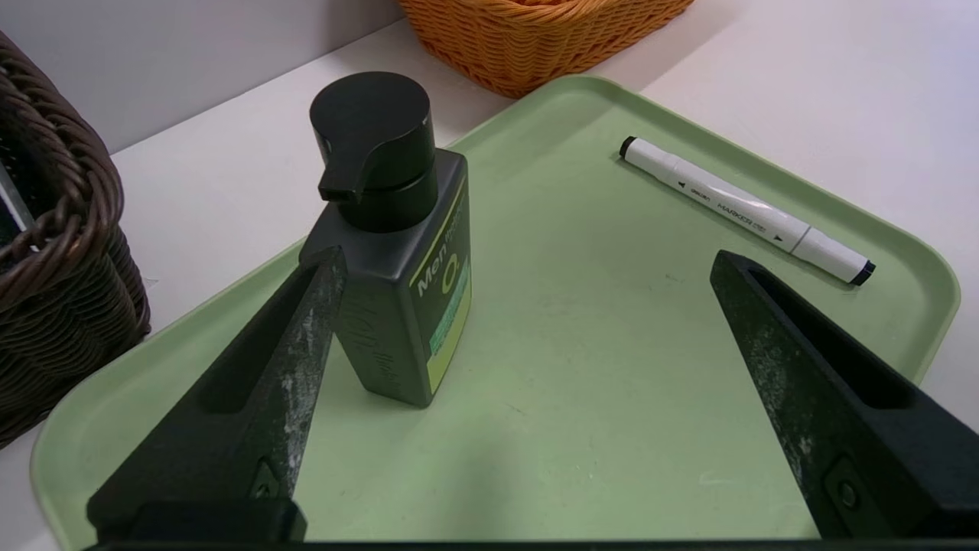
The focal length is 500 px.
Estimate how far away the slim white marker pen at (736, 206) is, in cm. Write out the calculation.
Physical size ≈ 15.1 cm
Edges: (621, 146), (869, 276)
Size in the image = √((869 - 621)² + (276 - 146)²) = 280 px
Depth = focal length · physical size / size in the image = 500 · 15.1 / 280 = 27.0 cm
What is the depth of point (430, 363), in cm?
19.7
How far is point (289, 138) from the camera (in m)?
0.335
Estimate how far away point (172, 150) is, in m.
0.326
